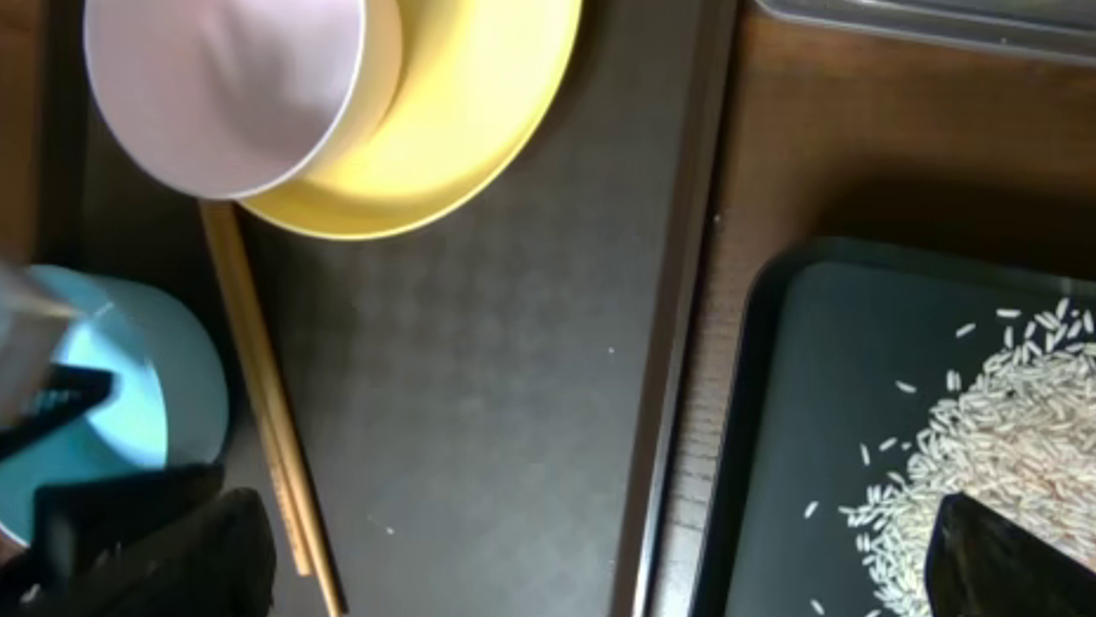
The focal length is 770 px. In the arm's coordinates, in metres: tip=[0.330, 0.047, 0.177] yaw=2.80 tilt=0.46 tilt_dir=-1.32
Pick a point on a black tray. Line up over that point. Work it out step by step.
Black tray: at (863, 306)
Spot straight below the gripper: (725, 362)
Error right in the picture ≈ 0.044 m
Error up in the picture ≈ 0.018 m
Picture right, in the arm's axes = (cos(yaw), sin(yaw)) = (cos(2.80), sin(2.80)) = (-0.942, 0.335)
Picture up, in the arm's axes = (-sin(yaw), cos(yaw)) = (-0.335, -0.942)
Move = error right · picture right + error up · picture up = 0.044 · (-0.942, 0.335) + 0.018 · (-0.335, -0.942) = (-0.047, -0.002) m
Target = tip + move = (0.330, 0.047) + (-0.047, -0.002) = (0.283, 0.045) m
Distance to move = √((-0.047)² + (-0.002)²) = 0.047 m
Lined up before the move (within 0.02 m)? 0.047 ≥ 0.02, so no
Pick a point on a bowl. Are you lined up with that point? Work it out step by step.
Bowl: at (244, 36)
Spot straight below the gripper: (725, 362)
Error right in the picture ≈ -0.195 m
Error up in the picture ≈ 0.122 m
Picture right, in the arm's axes = (cos(yaw), sin(yaw)) = (cos(2.80), sin(2.80)) = (-0.942, 0.335)
Picture up, in the arm's axes = (-sin(yaw), cos(yaw)) = (-0.335, -0.942)
Move = error right · picture right + error up · picture up = -0.195 · (-0.942, 0.335) + 0.122 · (-0.335, -0.942) = (0.143, -0.180) m
Target = tip + move = (0.330, 0.047) + (0.143, -0.180) = (0.473, -0.133) m
Distance to move = √(0.143² + (-0.180)²) = 0.230 m
Lined up (within 0.02 m)? 0.230 ≥ 0.02, so no
